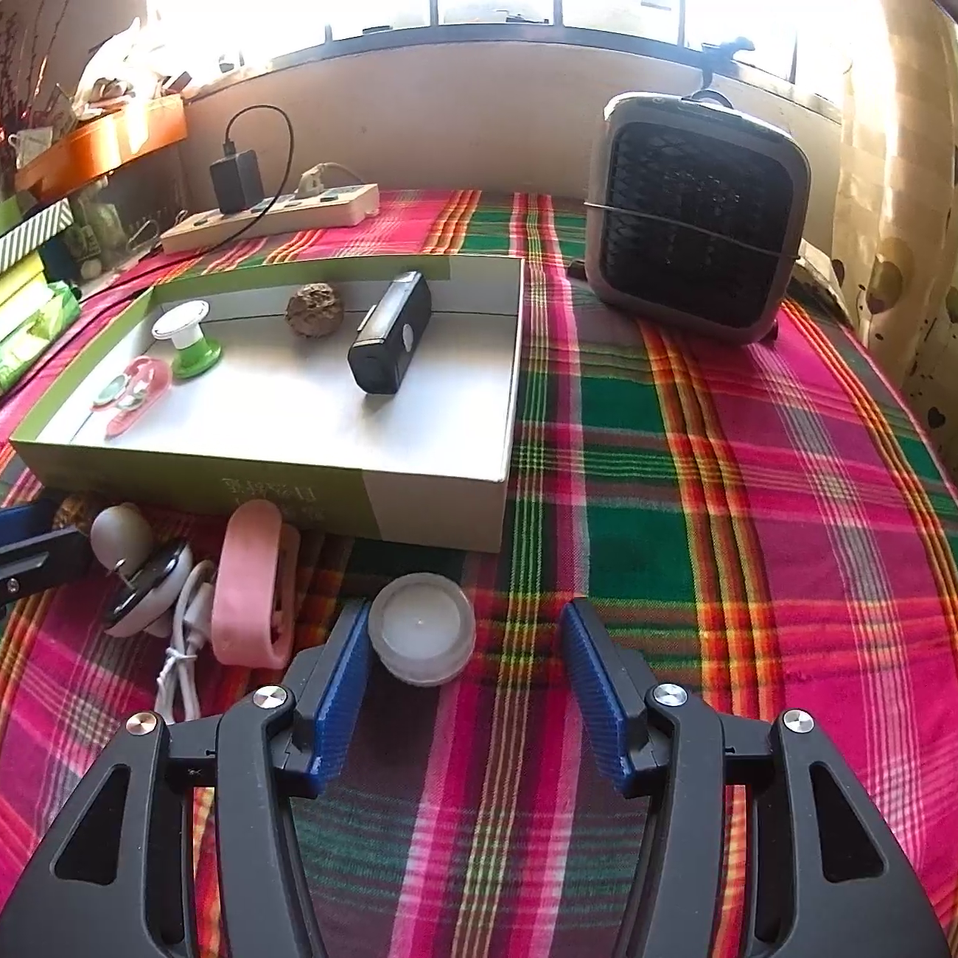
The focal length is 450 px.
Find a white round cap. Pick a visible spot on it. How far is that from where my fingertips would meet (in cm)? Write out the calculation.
Where the fingertips would meet: at (468, 619), depth ≈ 12.9 cm
White round cap: at (421, 620), depth ≈ 10.9 cm
Forward = object depth - fingertip depth = 10.9 - 12.9 = -2.0 cm
Right of the fingertips ≈ -1.2 cm
Down from the fingertips ≈ -0.5 cm
Straight-line distance = sqrt(forward^2 + right^2 + down^2) = sqrt((-2.0)^2 + (-1.2)^2 + (-0.5)^2) = 2.4 cm
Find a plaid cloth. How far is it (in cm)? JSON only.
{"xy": [756, 516], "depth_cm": 14.6}
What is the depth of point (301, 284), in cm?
22.1
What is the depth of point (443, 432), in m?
0.172
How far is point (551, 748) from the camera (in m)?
0.103
